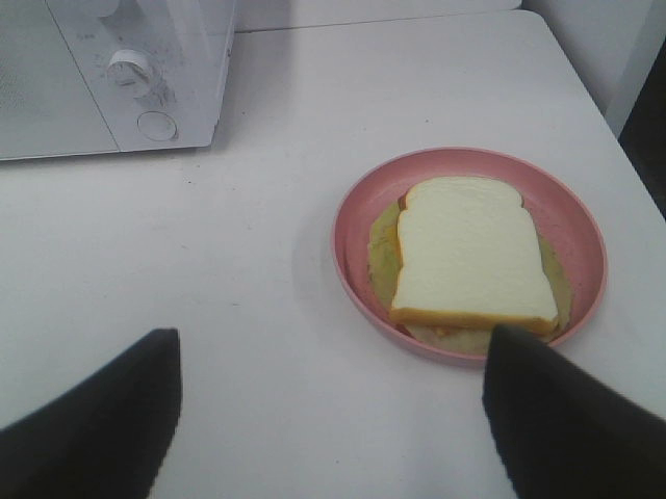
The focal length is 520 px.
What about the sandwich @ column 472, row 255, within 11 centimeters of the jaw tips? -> No
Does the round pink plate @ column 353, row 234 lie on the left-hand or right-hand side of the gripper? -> Right
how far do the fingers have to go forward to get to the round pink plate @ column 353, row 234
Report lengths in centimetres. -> 30.5 centimeters
